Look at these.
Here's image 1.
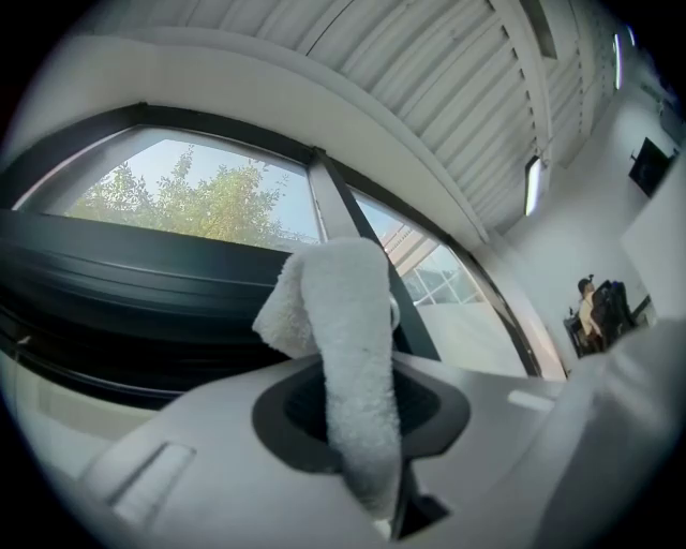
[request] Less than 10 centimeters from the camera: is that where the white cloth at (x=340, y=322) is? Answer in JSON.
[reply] {"result": true}
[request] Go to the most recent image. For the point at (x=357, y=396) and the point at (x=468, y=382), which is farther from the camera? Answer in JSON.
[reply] {"result": "point at (x=357, y=396)"}
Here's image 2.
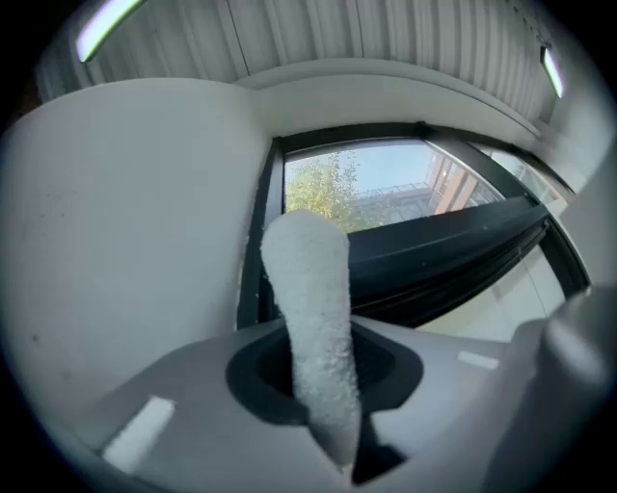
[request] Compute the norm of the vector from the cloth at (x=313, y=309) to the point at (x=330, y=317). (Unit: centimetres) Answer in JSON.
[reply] {"result_cm": 1.1}
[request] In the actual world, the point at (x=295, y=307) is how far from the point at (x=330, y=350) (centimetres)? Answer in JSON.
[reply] {"result_cm": 3.4}
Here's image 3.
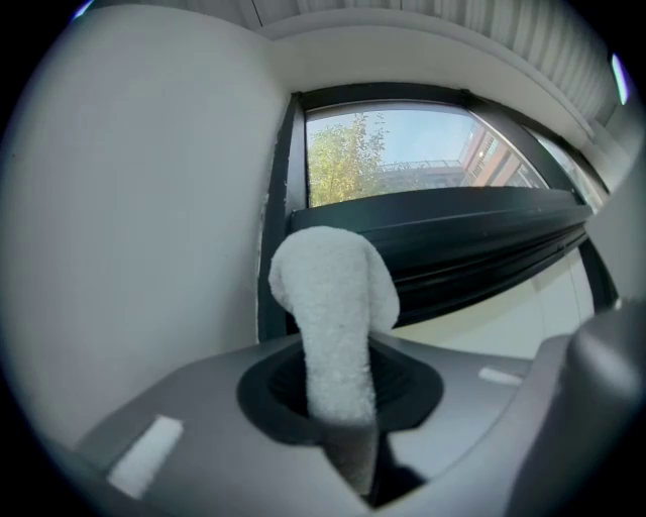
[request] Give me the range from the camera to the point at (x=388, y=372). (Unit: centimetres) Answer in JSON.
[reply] {"result_cm": 6.3}
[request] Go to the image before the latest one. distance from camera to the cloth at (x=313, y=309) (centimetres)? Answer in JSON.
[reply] {"result_cm": 8.3}
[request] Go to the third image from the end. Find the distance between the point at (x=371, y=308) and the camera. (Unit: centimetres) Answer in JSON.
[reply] {"result_cm": 8.8}
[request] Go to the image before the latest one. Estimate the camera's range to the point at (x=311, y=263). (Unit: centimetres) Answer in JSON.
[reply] {"result_cm": 8.9}
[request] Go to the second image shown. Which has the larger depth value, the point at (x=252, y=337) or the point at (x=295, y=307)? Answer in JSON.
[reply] {"result": "point at (x=295, y=307)"}
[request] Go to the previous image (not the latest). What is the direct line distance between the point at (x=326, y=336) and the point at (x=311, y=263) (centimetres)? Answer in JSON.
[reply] {"result_cm": 4.6}
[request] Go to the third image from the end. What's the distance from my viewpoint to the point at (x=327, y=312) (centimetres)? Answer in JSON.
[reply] {"result_cm": 8.9}
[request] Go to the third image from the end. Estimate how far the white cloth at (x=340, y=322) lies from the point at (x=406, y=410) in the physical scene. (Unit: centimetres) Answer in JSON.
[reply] {"result_cm": 6.4}
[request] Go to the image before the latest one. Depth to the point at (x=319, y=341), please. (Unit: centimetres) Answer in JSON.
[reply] {"result_cm": 7.8}
